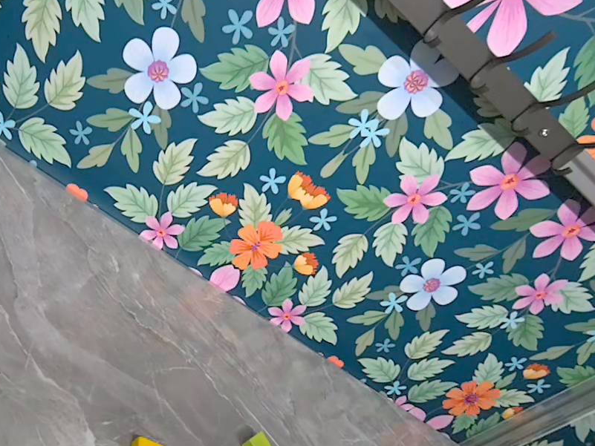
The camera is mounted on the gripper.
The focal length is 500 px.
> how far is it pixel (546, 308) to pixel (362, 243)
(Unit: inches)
Best guess: 12.0in.
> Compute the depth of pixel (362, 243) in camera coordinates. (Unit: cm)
73.2cm from the camera.
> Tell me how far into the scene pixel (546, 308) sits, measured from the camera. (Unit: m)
Roughly 0.855m from the viewpoint.
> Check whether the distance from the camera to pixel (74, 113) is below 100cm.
Yes
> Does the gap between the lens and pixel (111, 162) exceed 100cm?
No
